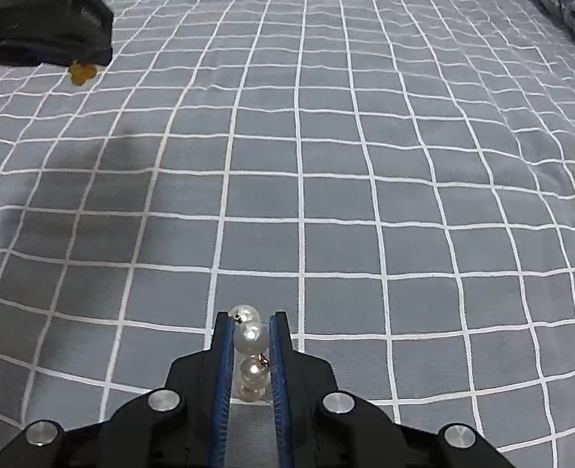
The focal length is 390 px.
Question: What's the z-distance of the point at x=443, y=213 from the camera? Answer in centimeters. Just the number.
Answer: 25.2

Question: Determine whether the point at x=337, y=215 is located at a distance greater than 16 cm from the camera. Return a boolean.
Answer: true

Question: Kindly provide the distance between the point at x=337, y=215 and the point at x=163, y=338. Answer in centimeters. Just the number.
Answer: 12.7

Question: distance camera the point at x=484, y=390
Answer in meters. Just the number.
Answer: 0.187

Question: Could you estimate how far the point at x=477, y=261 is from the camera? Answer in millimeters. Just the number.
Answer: 232

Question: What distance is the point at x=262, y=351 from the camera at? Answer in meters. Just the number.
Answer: 0.124

